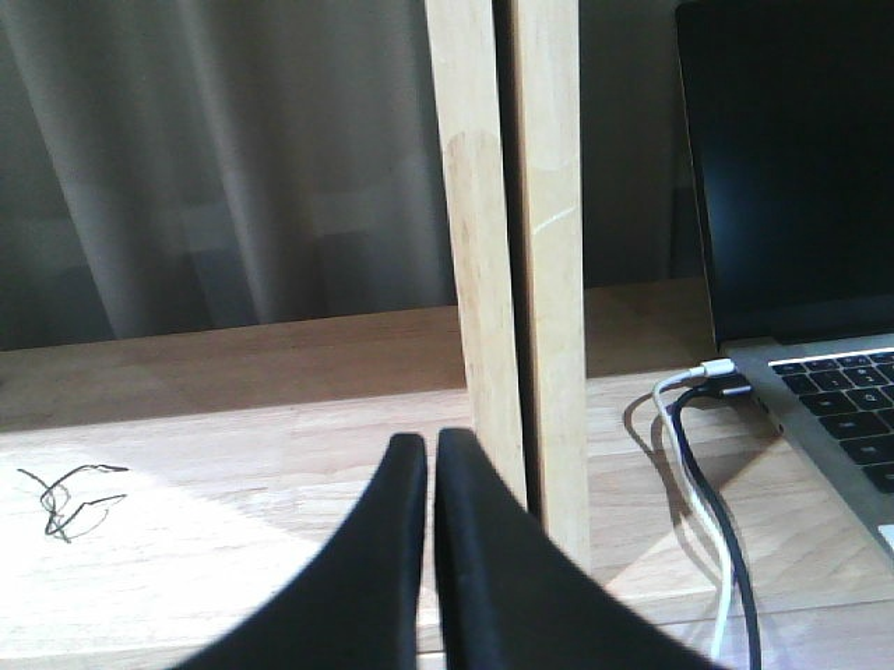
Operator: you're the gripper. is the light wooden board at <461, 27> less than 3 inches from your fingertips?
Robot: nope
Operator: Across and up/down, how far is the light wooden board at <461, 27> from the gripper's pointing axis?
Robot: right: 0.4 inches / up: 2.9 inches
